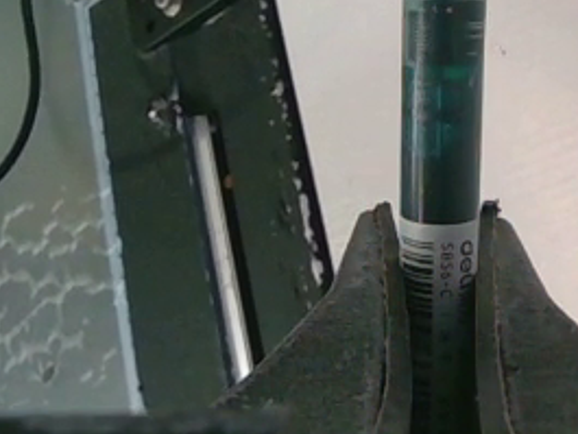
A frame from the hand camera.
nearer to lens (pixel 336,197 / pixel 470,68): pixel 470,68
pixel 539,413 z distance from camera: 7.4 centimeters
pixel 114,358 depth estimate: 47.8 centimeters
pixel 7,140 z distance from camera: 56.1 centimeters
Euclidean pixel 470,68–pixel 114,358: 39.6 centimeters
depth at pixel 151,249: 46.5 centimeters
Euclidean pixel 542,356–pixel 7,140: 50.8 centimeters
